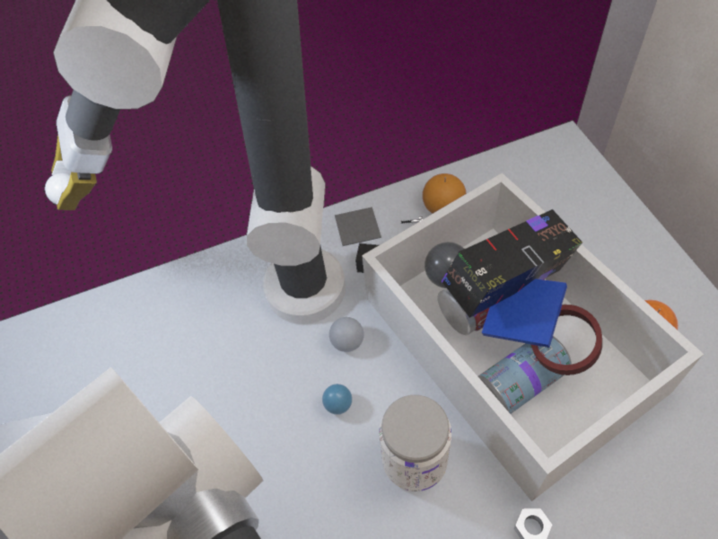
How far into the scene is the ball at column 337, row 399, counting from the camera? Use a full sentence.
Answer: The z-distance from the camera to the ball at column 337, row 399 is 904 mm.
How far would I have to move to get from the spot at pixel column 273, row 75 to the box at column 510, row 261 in a straight line? Use a full sentence.
Answer: The 3D distance between the spot at pixel column 273, row 75 and the box at column 510, row 261 comes to 387 mm.
The spot at pixel column 94, row 422 — depth? Use a full sentence.
Answer: The spot at pixel column 94, row 422 sits 436 mm from the camera.
Measure the straight-line distance from the ball at column 337, row 399 to the spot at pixel column 652, row 394. Use a full sentence.
Answer: The direct distance between the ball at column 337, row 399 and the spot at pixel column 652, row 394 works out to 403 mm.
Is the box at column 510, row 261 out past 400 mm from the camera?
Answer: Yes.
Distance of the spot at pixel column 273, row 75 from the lens? Use a full sentence.
Answer: The spot at pixel column 273, row 75 has a depth from the camera of 652 mm.
